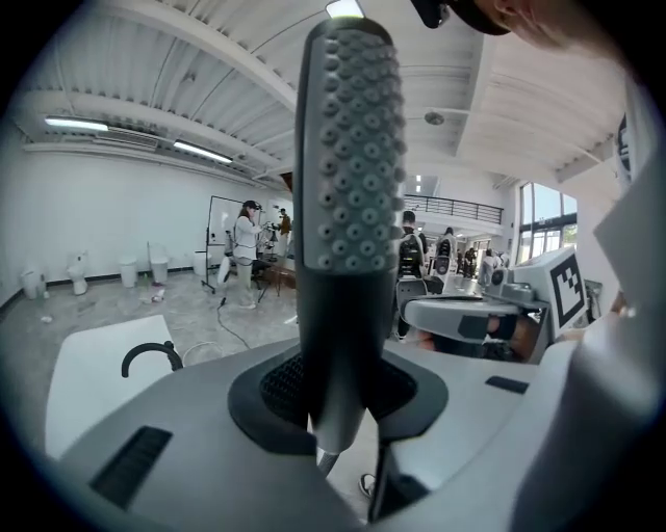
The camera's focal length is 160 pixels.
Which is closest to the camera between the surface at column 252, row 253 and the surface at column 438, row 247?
surface at column 252, row 253
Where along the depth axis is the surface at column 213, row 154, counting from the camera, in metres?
2.12
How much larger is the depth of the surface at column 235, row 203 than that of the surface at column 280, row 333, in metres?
0.88
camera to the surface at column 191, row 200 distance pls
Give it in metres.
2.86
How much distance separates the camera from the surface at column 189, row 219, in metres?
2.93
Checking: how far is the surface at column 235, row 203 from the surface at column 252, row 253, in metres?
1.41
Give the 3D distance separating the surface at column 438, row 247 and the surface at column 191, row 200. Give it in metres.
5.95
